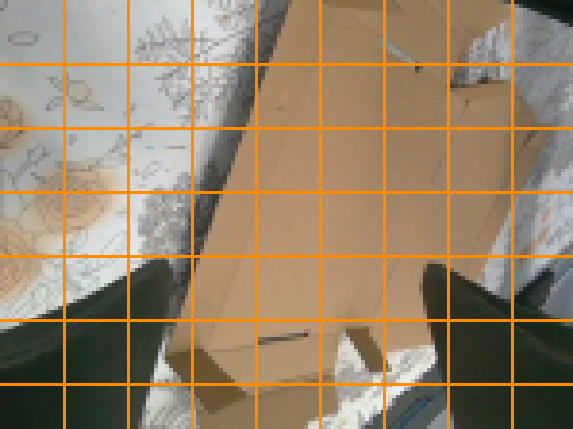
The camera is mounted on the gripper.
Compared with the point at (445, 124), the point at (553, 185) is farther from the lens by 18.7 cm.
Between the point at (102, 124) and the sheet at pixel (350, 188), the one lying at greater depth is the sheet at pixel (350, 188).
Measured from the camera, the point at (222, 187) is 22.2 cm away.
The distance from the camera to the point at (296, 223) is 26.5 cm.
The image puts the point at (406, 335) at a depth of 41.6 cm.
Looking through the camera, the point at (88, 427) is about 9.2 cm away.
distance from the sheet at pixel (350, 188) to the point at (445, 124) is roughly 9.9 cm
